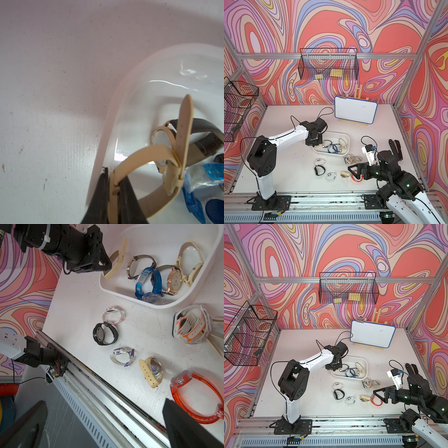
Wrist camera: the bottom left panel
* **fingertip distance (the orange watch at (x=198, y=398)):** 20.1cm.
